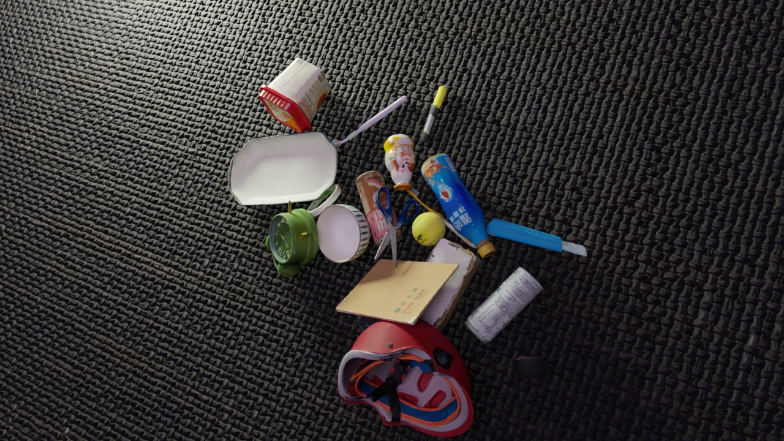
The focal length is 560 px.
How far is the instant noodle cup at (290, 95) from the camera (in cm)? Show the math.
Opposite edges: (311, 63), (280, 122)
True size ≈ 14.7 cm
Size in the image = √((311 - 280)² + (122 - 63)²) = 67 px
Depth = focal length · true size / size in the image = 560 · 14.7 / 67 = 122.9 cm
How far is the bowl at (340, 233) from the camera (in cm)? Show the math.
Opposite edges: (343, 204), (343, 263)
True size ≈ 11.8 cm
Size in the image = 263 - 204 = 59 px
Depth = focal length · true size / size in the image = 560 · 11.8 / 59 = 112.0 cm
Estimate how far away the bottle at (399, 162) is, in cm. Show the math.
Opposite edges: (398, 134), (401, 190)
True size ≈ 11.5 cm
Size in the image = √((401 - 398)² + (190 - 134)²) = 56 px
Depth = focal length · true size / size in the image = 560 · 11.5 / 56 = 115.0 cm
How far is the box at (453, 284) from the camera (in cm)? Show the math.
Opposite edges: (461, 245), (420, 319)
True size ≈ 15.9 cm
Size in the image = √((461 - 420)² + (319 - 245)²) = 85 px
Depth = focal length · true size / size in the image = 560 · 15.9 / 85 = 104.8 cm
